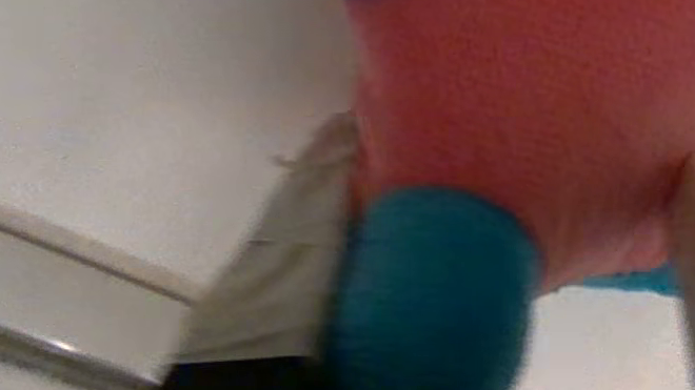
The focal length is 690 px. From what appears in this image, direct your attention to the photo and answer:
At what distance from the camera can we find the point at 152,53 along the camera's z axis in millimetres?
158

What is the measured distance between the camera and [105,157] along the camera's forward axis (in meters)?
0.163

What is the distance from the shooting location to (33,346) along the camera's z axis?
0.572ft

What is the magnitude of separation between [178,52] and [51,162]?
3.8 centimetres

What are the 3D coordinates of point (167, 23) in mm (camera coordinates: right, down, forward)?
(-39, -38, 157)

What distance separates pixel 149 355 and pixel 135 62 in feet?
0.231

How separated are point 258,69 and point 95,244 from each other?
55mm

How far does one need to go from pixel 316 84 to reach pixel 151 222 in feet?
0.163

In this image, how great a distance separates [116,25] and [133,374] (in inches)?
3.27

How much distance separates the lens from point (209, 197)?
0.541 ft

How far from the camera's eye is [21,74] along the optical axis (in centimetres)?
15.7

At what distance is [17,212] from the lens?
16.6cm

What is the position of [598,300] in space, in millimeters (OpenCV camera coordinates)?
(67, 28, 176)

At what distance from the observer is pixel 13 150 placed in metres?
0.162

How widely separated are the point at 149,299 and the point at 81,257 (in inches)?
0.70

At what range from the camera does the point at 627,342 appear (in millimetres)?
179

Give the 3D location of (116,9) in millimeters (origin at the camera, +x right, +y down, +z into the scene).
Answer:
(-49, -40, 156)

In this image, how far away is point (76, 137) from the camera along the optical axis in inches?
6.36
